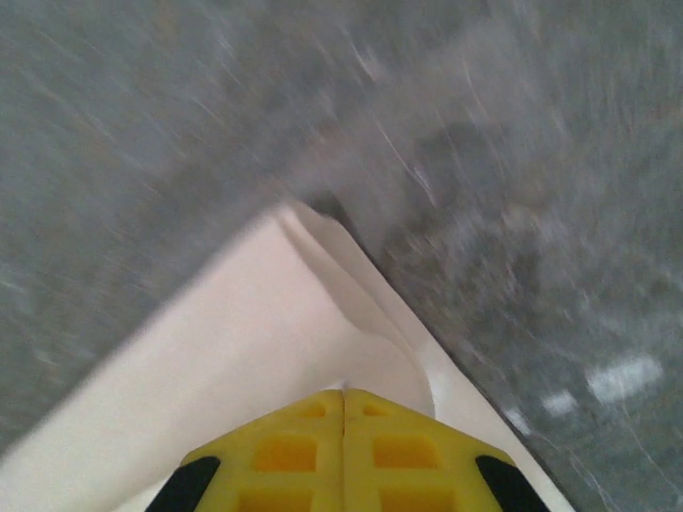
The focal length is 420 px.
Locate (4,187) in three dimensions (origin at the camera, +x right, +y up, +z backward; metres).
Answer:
(-0.147, 0.028, -0.178)

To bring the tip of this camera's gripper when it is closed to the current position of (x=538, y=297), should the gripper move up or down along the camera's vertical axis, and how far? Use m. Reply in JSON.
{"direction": "up", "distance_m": 0.021}

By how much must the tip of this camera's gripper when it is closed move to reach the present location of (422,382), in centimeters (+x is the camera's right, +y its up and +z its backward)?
(2.6, -0.9, -5.0)

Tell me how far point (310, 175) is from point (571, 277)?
89mm

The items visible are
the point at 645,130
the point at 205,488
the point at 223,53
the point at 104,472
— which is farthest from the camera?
the point at 104,472

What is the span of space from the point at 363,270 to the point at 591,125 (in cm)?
8.1

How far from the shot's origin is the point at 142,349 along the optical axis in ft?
0.578

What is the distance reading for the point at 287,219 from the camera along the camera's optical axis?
0.147 meters

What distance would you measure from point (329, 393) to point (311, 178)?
7.8 cm

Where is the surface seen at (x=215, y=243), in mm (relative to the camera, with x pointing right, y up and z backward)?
(-49, 3, -156)

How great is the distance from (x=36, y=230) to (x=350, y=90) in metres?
0.148

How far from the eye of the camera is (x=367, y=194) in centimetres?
13.8

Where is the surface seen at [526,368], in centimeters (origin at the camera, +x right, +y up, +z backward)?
(5.9, -3.8, -13.6)

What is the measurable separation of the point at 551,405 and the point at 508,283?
0.044 m

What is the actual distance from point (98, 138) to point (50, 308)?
0.083m

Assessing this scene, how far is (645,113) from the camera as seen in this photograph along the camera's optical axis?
11.3 cm

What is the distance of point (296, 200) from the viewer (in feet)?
0.474

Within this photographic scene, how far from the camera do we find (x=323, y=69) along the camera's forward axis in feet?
0.436

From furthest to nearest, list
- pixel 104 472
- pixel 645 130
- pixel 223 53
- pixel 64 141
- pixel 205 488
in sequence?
pixel 104 472 > pixel 64 141 > pixel 223 53 > pixel 645 130 > pixel 205 488

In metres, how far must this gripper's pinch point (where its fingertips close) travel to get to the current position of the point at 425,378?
0.057

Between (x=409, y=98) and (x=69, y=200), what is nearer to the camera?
(x=409, y=98)

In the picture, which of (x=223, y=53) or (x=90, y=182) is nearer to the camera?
(x=223, y=53)

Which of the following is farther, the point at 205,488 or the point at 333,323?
the point at 333,323

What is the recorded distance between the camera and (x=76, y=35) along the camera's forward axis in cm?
15.4

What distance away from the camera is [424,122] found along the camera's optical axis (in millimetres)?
129

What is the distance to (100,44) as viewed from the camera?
0.152 meters

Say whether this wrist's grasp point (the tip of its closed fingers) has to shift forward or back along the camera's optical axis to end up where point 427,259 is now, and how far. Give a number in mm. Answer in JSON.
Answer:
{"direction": "forward", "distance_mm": 44}
